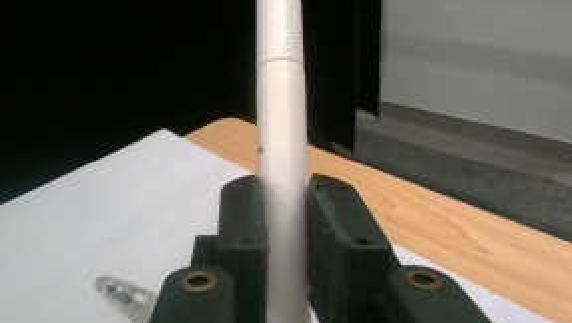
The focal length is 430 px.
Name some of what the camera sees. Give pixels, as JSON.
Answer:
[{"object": "white pen", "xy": [284, 160]}]

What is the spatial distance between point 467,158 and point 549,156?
0.798 feet

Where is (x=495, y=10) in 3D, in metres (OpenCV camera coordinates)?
(0.644, -0.465, 1.435)

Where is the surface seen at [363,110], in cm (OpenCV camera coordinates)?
(33.0, -21.8, 193.4)

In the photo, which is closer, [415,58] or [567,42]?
[567,42]

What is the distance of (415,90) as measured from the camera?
1.754 m

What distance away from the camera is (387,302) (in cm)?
6.9

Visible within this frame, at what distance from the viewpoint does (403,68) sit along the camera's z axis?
5.725ft

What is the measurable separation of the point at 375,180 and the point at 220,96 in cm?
77.1

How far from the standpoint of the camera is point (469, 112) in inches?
64.79

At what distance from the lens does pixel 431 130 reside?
1764mm

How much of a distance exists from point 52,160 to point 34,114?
0.320ft

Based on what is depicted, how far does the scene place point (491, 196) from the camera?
55.40 inches

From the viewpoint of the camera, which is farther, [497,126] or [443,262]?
[497,126]

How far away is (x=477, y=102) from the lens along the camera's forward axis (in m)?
1.607

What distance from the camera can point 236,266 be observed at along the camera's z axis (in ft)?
0.237

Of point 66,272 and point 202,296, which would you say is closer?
point 202,296

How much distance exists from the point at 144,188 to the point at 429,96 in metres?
1.500
